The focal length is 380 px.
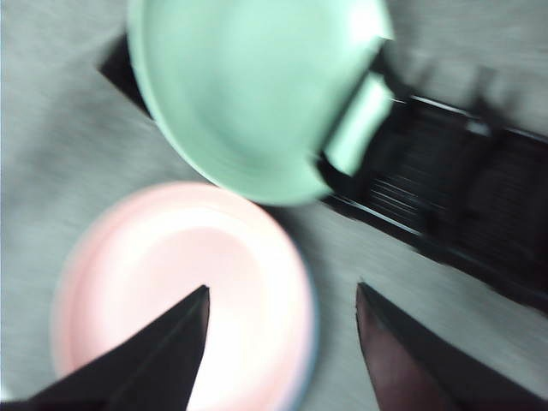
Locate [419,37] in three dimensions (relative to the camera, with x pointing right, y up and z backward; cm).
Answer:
(12.6, 15.2, -35.3)

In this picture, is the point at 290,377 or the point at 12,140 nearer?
the point at 290,377

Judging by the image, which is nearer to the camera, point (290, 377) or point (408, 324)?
point (408, 324)

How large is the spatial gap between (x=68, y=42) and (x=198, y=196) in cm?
32.4

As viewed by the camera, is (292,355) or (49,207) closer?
(292,355)

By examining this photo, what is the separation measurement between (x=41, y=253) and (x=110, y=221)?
0.12m

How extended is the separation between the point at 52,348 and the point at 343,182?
0.978 ft

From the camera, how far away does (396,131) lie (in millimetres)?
313

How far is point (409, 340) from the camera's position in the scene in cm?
8.5

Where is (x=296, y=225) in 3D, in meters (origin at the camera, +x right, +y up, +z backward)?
(0.013, -0.018, -0.324)

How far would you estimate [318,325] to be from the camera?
293 millimetres

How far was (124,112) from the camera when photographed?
0.42 meters

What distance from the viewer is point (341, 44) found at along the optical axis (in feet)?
1.01

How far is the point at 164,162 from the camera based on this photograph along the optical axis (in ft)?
1.26

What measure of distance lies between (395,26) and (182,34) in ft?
0.70

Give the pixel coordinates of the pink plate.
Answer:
(181, 282)

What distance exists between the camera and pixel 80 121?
434mm

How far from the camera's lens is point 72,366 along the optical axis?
0.978 ft
